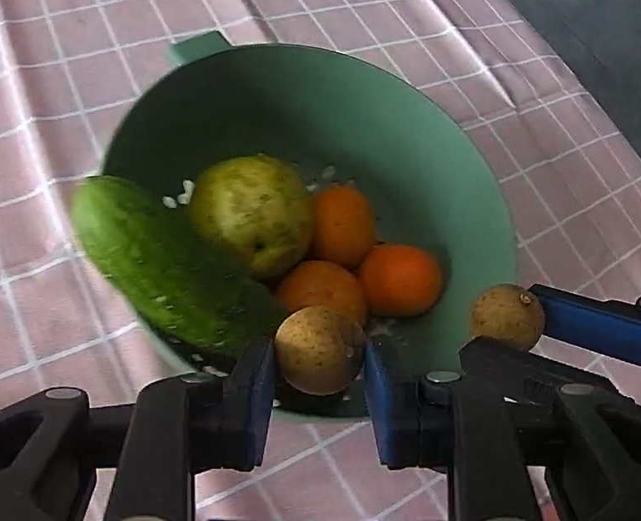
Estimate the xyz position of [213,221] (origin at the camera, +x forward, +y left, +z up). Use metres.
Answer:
(0.278, 0.048, 0.017)

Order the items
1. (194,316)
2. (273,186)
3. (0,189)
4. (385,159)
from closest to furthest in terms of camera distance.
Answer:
1. (194,316)
2. (273,186)
3. (0,189)
4. (385,159)

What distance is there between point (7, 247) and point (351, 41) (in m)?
0.283

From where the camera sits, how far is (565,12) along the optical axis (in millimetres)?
1330

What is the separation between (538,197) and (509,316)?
10.19 inches

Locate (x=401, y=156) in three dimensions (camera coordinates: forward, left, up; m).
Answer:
(0.341, -0.045, 0.057)

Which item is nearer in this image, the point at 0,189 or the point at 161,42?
the point at 0,189

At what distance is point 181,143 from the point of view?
0.306 meters

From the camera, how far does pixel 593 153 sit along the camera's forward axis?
0.462 meters

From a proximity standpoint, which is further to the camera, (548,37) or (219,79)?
(548,37)

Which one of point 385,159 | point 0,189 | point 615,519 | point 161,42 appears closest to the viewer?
point 615,519

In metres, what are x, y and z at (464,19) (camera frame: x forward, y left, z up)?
(0.496, -0.125, 0.206)

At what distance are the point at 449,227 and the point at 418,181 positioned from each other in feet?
0.106

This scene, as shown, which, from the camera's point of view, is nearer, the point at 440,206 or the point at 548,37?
the point at 440,206

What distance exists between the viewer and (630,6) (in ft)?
4.856

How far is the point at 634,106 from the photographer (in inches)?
48.70

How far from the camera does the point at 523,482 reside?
0.072 m

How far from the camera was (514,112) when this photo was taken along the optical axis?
0.452 m

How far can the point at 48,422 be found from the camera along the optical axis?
8.6 cm

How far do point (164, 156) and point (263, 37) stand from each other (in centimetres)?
15.6

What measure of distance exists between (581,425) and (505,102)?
41.3 cm

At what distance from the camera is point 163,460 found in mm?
79

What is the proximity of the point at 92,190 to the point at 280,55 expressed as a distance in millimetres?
148
